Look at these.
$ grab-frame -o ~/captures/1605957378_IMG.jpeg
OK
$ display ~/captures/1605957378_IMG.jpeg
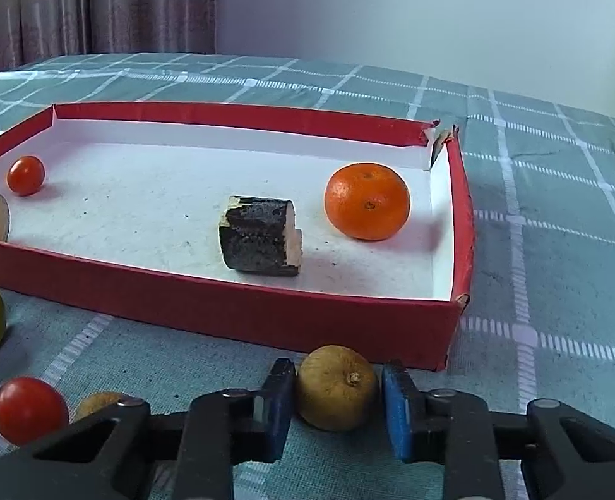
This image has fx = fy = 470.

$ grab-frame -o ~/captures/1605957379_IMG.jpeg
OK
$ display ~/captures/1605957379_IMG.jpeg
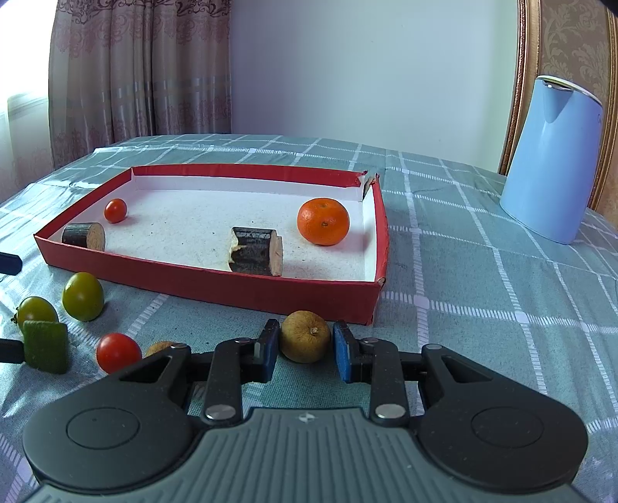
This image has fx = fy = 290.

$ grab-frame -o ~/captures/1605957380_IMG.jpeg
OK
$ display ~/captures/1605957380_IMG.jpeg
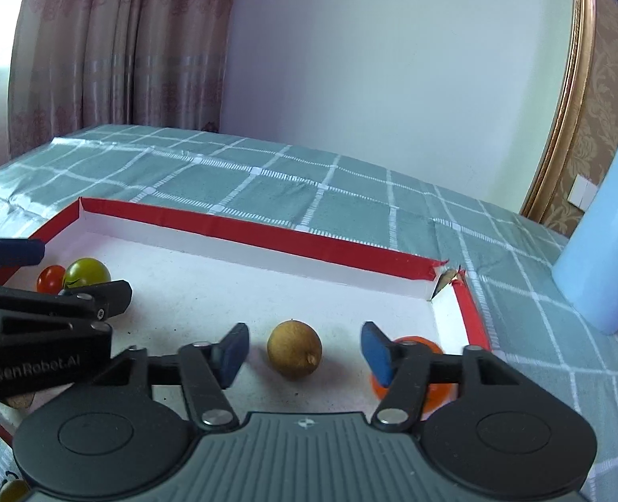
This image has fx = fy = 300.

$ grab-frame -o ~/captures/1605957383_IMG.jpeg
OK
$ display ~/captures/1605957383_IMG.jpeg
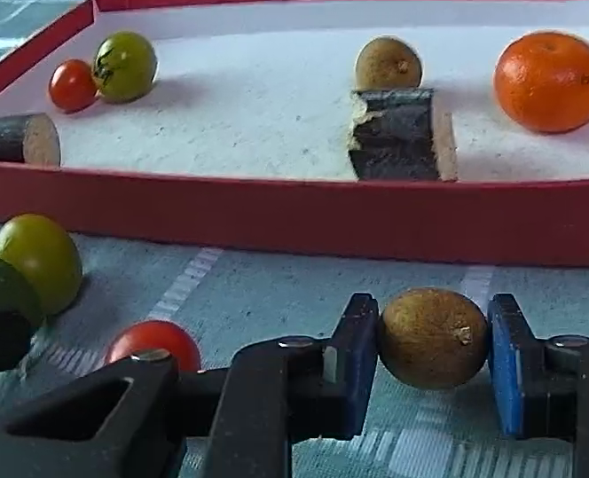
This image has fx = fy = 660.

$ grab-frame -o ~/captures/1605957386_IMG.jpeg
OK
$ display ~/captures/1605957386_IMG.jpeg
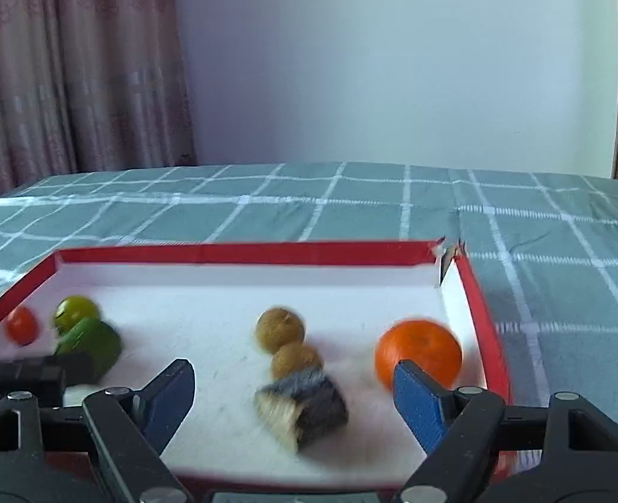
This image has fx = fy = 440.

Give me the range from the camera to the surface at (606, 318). approx. 26.4 centimeters
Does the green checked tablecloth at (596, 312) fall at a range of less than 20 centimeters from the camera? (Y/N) N
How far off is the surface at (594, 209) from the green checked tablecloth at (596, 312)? approx. 23.9 centimeters
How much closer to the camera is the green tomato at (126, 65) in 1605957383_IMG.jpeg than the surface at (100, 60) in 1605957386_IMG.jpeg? 67.9 centimeters
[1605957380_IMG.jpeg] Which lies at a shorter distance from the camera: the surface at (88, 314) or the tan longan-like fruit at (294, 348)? the surface at (88, 314)
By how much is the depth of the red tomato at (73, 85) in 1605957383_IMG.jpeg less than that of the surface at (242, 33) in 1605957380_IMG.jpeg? 63.3 centimeters
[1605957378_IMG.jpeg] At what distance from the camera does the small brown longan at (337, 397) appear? approx. 13.2 centimeters
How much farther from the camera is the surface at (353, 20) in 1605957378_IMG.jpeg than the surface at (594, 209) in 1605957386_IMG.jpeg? 66.9 centimeters
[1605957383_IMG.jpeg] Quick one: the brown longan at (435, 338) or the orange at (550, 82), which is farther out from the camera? the orange
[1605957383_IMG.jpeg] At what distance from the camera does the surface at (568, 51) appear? approx. 23.2 centimeters
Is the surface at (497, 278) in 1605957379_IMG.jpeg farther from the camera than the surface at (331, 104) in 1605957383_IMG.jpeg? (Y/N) N
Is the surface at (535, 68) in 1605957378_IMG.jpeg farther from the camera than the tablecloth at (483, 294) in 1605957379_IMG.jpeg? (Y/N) Y
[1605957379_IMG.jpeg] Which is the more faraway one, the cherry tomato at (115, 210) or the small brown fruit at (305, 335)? the cherry tomato
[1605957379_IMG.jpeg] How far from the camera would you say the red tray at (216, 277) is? approx. 17.0 centimeters
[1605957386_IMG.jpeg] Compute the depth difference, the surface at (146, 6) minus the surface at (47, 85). approx. 26.3 centimeters
